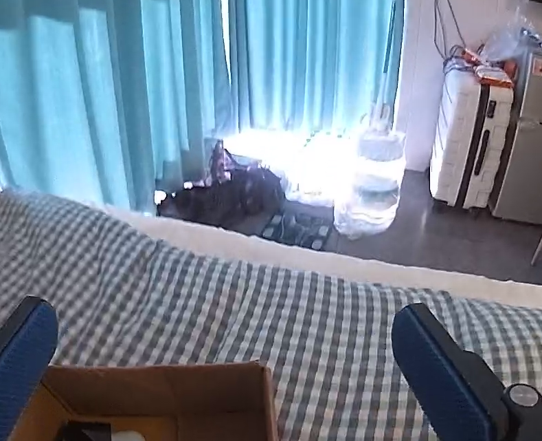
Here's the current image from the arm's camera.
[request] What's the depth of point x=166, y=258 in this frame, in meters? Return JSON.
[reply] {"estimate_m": 0.603}
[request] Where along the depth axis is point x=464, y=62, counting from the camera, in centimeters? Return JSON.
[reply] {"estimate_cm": 169.7}
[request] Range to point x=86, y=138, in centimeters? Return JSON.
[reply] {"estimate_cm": 118.2}
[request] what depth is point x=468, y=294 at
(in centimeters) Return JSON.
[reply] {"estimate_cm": 59.8}
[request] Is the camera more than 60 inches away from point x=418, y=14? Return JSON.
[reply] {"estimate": true}
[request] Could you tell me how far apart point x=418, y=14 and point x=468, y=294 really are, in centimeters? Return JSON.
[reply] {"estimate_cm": 170.6}
